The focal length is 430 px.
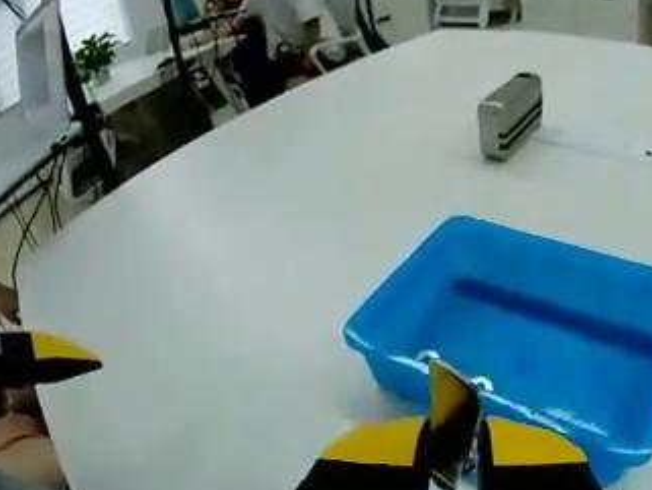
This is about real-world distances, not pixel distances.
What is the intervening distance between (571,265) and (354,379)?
15.3 cm

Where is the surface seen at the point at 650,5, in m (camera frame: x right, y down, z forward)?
(1.826, -1.437, 1.692)

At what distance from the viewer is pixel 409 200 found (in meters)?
0.41

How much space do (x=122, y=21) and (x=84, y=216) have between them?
3.83m

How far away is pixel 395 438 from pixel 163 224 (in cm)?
47.6

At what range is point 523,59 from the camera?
0.69 meters

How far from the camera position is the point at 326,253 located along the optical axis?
377mm

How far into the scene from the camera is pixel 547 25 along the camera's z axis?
204.2cm

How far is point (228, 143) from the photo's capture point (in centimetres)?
67.3

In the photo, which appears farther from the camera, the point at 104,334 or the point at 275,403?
the point at 104,334

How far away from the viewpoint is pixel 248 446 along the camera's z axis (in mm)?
246

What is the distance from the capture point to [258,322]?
1.088 ft

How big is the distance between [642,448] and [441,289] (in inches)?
6.95

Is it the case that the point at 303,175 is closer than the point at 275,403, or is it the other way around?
the point at 275,403

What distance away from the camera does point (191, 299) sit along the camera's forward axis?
1.235 ft

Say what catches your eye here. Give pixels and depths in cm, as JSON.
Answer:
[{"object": "tweezers", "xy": [449, 403], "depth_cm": 9.2}]

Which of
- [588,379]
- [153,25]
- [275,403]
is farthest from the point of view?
[153,25]

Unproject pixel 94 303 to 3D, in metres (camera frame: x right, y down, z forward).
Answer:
(-0.256, 0.066, 0.415)
